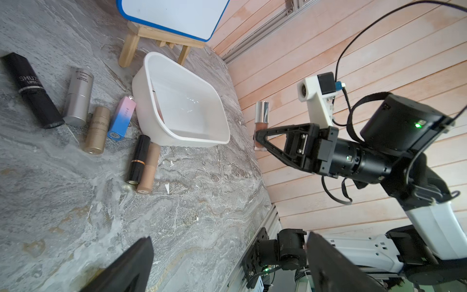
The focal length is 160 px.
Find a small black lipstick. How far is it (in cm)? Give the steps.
Position in the image: (137, 165)
Endpoints: (132, 184), (145, 135)
Size in pixels = sqrt((145 - 132)^2 + (184 - 135)^2) = 51 px
True size: about 7.8 cm
Distance from the camera = focal length * true size / size in pixels = 160 * 7.8 / 51 = 24.5 cm
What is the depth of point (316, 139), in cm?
23.9
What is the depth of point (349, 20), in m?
0.62
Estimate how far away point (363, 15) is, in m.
0.61
